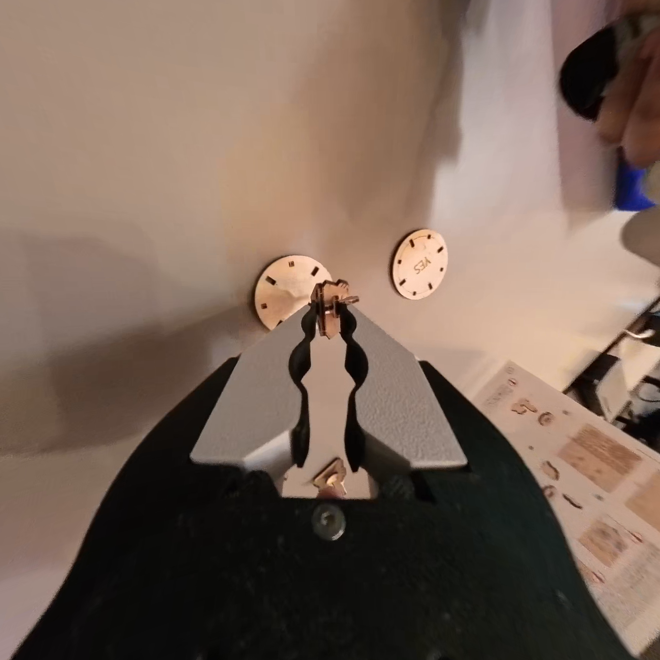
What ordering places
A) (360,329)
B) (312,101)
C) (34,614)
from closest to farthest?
(360,329), (312,101), (34,614)

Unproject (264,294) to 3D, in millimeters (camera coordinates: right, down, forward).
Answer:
(-40, -22, 172)

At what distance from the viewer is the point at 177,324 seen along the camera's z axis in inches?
6.22

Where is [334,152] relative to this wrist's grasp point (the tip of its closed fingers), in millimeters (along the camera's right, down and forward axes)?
(3, -90, 11)

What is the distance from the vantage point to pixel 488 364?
0.973 feet

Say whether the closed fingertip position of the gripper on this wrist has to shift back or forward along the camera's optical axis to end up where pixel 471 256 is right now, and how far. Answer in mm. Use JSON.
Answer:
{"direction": "forward", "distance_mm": 83}

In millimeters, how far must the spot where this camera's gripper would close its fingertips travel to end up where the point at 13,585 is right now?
254

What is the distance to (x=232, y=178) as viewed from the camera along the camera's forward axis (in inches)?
5.77

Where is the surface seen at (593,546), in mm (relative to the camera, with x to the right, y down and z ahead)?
(194, 160, 204)

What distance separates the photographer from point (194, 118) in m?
0.13

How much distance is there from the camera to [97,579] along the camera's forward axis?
4.6 centimetres

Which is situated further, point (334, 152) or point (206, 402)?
point (334, 152)

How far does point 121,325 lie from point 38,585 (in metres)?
0.18

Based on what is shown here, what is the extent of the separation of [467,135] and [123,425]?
295 mm

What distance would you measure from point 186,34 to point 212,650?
7.81 inches

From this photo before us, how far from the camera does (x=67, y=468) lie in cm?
15.8

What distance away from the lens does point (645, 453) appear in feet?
0.70

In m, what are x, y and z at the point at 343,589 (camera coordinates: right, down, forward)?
(0.002, 0.040, 0.042)

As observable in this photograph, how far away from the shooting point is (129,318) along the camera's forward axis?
147mm

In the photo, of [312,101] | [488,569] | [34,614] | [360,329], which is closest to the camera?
[488,569]

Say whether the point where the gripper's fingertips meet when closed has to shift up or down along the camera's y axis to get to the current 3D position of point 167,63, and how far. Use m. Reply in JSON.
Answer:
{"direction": "up", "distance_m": 0.103}

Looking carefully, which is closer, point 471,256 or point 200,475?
point 200,475

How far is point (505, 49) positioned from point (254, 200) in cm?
20.3

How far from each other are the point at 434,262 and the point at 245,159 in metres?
0.15

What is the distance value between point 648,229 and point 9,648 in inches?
17.10

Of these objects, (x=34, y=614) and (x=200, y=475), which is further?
(x=34, y=614)

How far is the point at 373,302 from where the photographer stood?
8.24 inches
